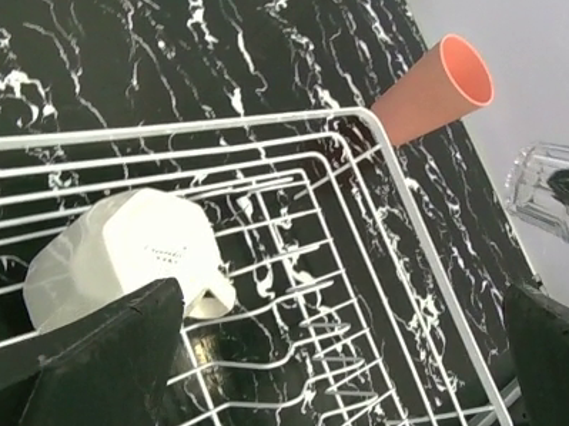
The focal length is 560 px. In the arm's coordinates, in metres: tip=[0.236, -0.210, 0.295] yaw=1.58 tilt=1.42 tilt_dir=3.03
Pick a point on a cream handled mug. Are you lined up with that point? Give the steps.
Cream handled mug: at (144, 235)
Spot straight below the gripper: (51, 419)
Offset right in the image ≈ -0.009 m (as if seen from straight overhead; perspective puts the point's pixel right of the landing spot)
Offset up in the image ≈ 0.070 m
Image right, in the arm's axes = (cos(yaw), sin(yaw)) = (cos(1.58), sin(1.58)) = (-0.009, 1.000)
Image up, in the arm's axes = (-sin(yaw), cos(yaw)) = (-1.000, -0.009)
Move = offset right · image right + offset up · image up = -0.009 · (-0.009, 1.000) + 0.070 · (-1.000, -0.009) = (-0.070, -0.010) m
Target = tip + move = (0.236, -0.210) + (-0.070, -0.010) = (0.166, -0.220) m
Length of the move = √((-0.070)² + (-0.010)²) = 0.071 m
Lined up (within 0.02 m)? 0.071 ≥ 0.02, so no
